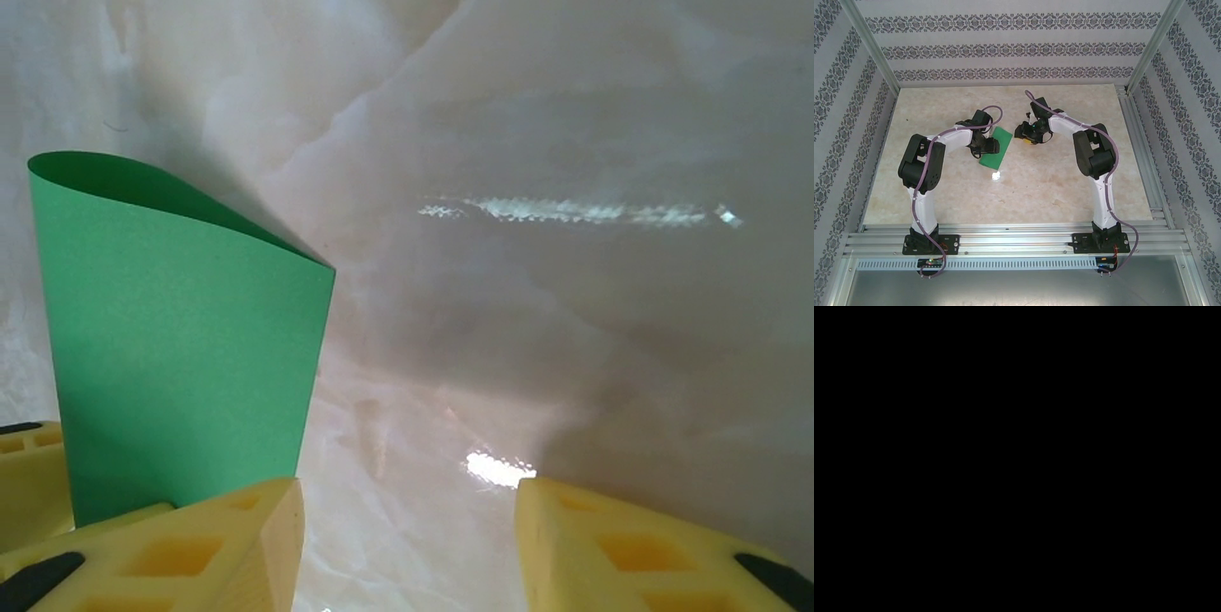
Q1. Could you tell me the side and height adjustment to line the gripper up with the sheet near (x=179, y=359)?
A1. Left: 6.1 cm, then up: 0.3 cm

Q2. How far forward of the tool tip is the sheet near (x=179, y=359), along the tool axis?
A2. 4.5 cm

